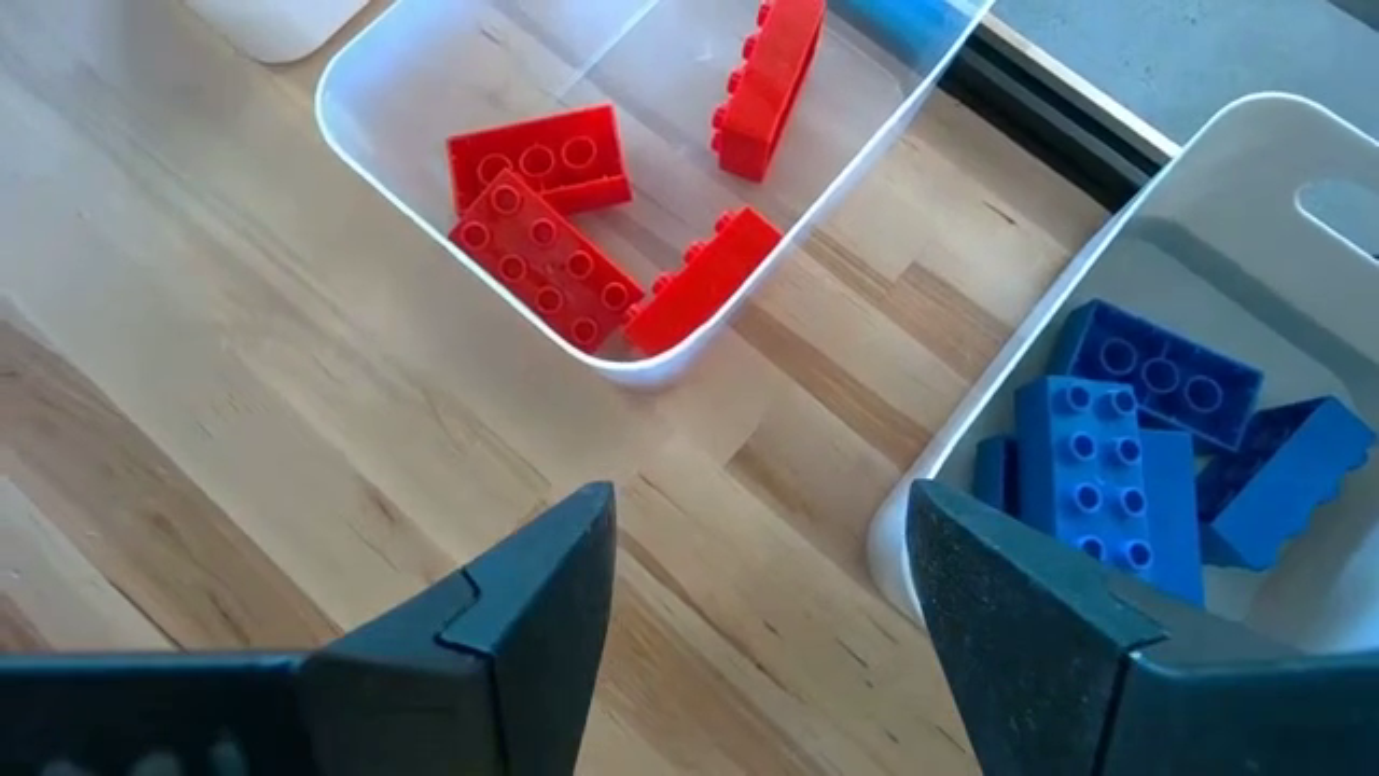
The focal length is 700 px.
**Question:** If a cursor that belongs on the blue block at (x=1084, y=505) sat on the red block at (x=524, y=244) instead, which way would it be off, right or left?
**Answer:** Left

**Question:** Would the small blue plastic brick at (x=1265, y=483) get closer to the centre if the camera's view shifted left?
**Answer:** No

**Question:** If this photo were flipped upside down, would the red block at (x=524, y=244) appear below the blue block at (x=1084, y=505)?
**Answer:** Yes

**Question:** Which way does the blue block at (x=1084, y=505) slide in the picture if it's pulled toward the red block at (x=524, y=244), right or left?
**Answer:** Left

